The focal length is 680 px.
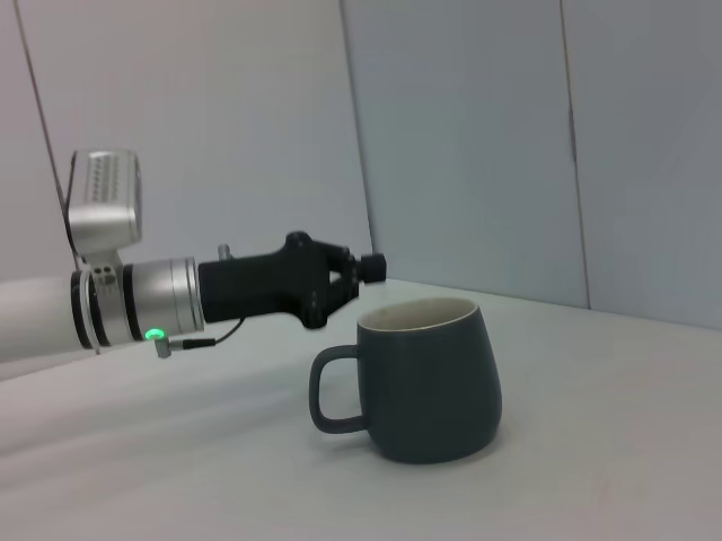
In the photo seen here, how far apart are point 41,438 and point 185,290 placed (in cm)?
21.4

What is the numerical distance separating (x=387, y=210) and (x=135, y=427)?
50.1 cm

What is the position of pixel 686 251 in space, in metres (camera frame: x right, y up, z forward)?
(0.270, 0.017, 0.586)

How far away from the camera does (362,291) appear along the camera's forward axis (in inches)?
37.87

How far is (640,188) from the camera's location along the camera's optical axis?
60.8 cm

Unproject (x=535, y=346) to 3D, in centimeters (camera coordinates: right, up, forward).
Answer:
(14.9, -6.7, 61.3)

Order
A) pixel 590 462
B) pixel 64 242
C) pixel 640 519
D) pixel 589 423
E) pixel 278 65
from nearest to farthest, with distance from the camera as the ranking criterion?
pixel 640 519 → pixel 590 462 → pixel 589 423 → pixel 64 242 → pixel 278 65

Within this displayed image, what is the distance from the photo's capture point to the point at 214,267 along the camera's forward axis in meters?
0.49

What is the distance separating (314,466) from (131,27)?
59.5cm

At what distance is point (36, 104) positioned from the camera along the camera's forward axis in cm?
75.8

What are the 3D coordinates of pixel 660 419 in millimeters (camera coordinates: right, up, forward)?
(185, -94, 437)

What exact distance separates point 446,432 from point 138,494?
203 millimetres

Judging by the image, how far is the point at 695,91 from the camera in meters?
0.55

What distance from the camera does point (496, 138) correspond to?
29.36 inches

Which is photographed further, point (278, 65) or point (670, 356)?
point (278, 65)

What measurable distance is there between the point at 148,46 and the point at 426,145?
35.3 centimetres

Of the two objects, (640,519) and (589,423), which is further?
(589,423)

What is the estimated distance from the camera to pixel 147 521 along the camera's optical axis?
1.339 feet

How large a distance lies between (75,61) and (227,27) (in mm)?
190

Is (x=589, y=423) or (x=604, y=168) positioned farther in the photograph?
(x=604, y=168)

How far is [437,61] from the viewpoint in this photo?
80.0 centimetres

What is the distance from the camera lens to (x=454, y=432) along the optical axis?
422mm

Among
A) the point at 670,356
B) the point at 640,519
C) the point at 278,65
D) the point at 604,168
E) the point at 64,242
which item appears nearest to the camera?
the point at 640,519
